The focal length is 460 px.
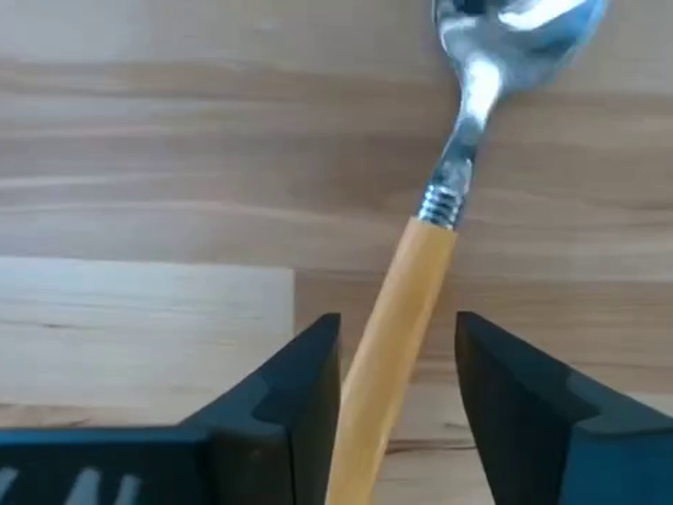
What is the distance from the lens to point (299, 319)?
5.01 inches

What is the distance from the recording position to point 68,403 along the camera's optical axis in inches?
5.34

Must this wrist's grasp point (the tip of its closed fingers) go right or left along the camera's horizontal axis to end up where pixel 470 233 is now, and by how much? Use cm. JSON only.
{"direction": "right", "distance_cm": 2.0}

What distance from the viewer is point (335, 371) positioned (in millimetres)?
89

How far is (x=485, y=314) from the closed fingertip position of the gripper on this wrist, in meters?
0.03

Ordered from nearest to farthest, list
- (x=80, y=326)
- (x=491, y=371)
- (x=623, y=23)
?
1. (x=491, y=371)
2. (x=623, y=23)
3. (x=80, y=326)

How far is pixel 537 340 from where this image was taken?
123 mm

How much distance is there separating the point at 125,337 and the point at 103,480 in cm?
10.3

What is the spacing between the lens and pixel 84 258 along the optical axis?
13.0 centimetres

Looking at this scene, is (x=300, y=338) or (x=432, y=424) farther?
(x=432, y=424)

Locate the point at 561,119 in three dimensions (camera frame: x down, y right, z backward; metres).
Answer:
(-0.035, 0.059, -0.116)

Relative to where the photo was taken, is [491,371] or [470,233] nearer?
[491,371]

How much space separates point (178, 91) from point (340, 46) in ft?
0.14

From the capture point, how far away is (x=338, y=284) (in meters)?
0.12

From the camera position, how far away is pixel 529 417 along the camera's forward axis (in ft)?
0.22

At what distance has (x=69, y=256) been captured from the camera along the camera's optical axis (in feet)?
0.43

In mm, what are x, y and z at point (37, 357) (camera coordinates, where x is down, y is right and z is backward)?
(30, -86, -134)

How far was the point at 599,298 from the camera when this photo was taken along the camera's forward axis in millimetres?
120

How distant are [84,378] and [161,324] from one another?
0.094 feet

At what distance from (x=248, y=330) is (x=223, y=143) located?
5.1cm

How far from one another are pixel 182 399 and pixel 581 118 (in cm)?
13.4

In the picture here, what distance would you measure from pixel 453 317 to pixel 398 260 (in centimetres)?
2.7

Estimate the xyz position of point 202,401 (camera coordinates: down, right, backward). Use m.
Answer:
(0.043, -0.038, -0.132)

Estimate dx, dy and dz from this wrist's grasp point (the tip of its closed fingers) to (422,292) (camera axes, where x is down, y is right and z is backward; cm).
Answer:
(-0.9, 0.5, 0.1)

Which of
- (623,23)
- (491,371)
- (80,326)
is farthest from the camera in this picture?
(80,326)

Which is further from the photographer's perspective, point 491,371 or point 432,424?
point 432,424

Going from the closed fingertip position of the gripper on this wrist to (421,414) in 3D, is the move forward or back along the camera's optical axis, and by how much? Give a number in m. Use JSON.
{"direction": "forward", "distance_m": 0.020}
